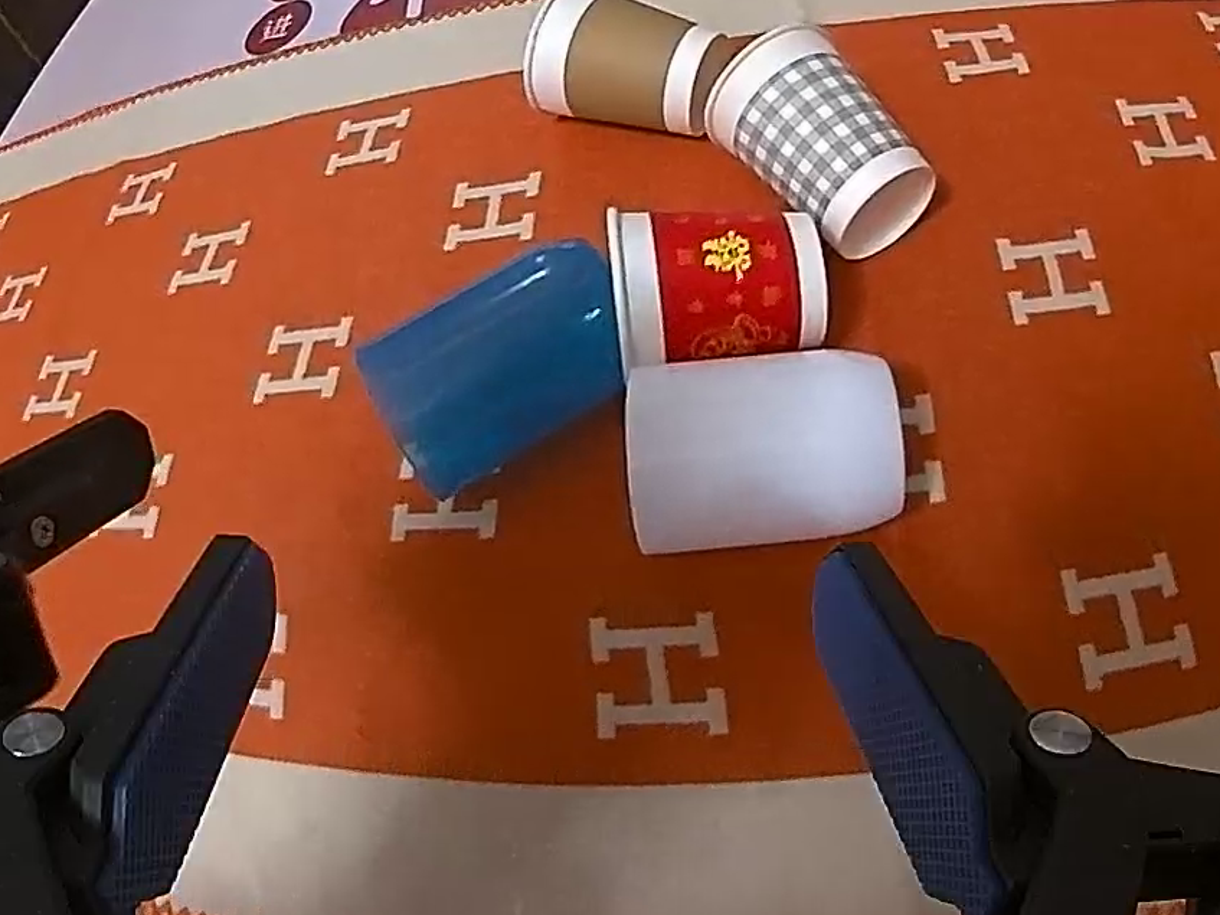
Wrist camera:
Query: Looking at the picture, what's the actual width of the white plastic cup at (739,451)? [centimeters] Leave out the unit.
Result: 6.4
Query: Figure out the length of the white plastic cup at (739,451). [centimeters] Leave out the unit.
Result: 9.2
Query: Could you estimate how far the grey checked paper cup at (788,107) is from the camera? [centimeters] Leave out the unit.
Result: 34.9
